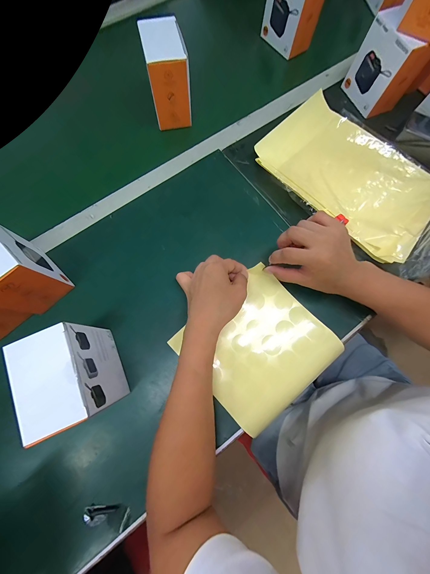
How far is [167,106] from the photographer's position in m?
0.40

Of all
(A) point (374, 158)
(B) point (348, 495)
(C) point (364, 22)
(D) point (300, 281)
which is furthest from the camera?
(C) point (364, 22)

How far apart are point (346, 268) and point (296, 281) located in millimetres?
65

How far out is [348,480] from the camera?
8.87 inches

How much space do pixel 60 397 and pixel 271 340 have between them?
10.46 inches

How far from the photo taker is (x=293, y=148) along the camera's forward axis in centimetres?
39.9

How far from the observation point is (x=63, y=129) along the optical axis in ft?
2.30

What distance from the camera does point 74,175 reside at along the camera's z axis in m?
0.77

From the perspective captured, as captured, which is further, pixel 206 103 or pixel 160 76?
pixel 206 103

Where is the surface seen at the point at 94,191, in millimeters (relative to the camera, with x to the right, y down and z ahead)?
(-436, -346, 814)

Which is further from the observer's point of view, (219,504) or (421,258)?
(219,504)

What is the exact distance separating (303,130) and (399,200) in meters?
0.21

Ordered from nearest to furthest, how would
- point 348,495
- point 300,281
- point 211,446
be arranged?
point 348,495 → point 211,446 → point 300,281

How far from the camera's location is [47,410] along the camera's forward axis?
0.701 ft

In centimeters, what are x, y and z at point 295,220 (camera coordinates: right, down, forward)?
(13.9, -11.5, 38.9)

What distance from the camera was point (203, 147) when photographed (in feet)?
1.36

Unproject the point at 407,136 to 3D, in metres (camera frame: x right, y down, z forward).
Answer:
(0.337, -0.264, 0.394)

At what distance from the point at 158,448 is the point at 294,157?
1.557 feet

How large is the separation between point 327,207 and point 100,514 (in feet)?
1.78

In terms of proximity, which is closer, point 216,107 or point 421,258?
point 421,258

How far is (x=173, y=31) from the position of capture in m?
0.36

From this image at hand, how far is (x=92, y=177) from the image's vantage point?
792 millimetres

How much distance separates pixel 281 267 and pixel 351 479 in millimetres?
246
